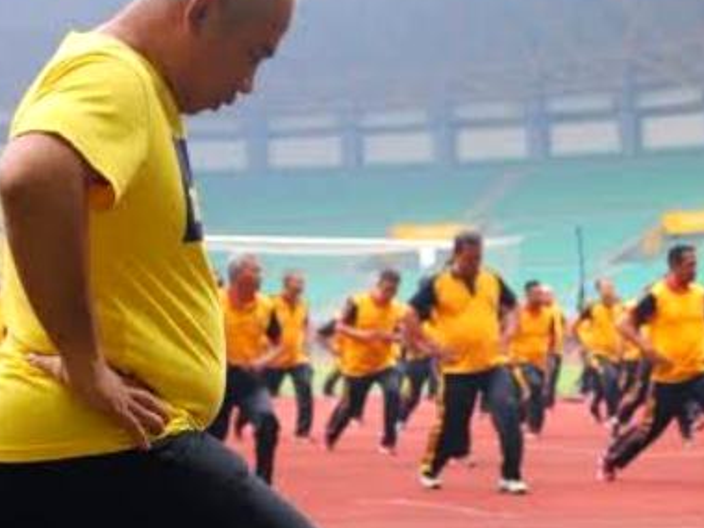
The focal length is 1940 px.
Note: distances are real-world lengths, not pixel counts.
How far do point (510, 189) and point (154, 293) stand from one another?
6043 cm

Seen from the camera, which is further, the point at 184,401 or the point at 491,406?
the point at 491,406

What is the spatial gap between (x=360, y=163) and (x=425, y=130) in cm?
269

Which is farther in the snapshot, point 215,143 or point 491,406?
point 215,143

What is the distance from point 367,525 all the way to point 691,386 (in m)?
3.84

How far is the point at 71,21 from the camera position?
65.1m

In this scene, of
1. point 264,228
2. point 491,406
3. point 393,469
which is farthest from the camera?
point 264,228

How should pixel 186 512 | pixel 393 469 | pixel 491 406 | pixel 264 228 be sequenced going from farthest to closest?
pixel 264 228 → pixel 393 469 → pixel 491 406 → pixel 186 512

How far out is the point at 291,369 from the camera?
63.3ft

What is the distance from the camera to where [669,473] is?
51.3 ft

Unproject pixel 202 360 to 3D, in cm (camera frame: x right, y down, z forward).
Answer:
(-24, 16, 314)

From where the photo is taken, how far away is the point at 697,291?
14.4 metres

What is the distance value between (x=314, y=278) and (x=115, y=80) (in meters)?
54.3

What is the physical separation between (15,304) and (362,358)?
15458 mm

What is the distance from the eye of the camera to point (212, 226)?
2559 inches

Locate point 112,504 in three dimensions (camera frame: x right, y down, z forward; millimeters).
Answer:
(-370, 371, 2977)

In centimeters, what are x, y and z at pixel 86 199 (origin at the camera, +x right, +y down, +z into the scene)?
(-39, -10, 288)

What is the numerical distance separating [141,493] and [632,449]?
1178 centimetres

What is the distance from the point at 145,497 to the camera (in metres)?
2.97

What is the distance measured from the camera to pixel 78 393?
2.94 metres

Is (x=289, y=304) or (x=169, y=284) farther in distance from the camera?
(x=289, y=304)

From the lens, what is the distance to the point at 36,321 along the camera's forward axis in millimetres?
3054

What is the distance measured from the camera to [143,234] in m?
3.01
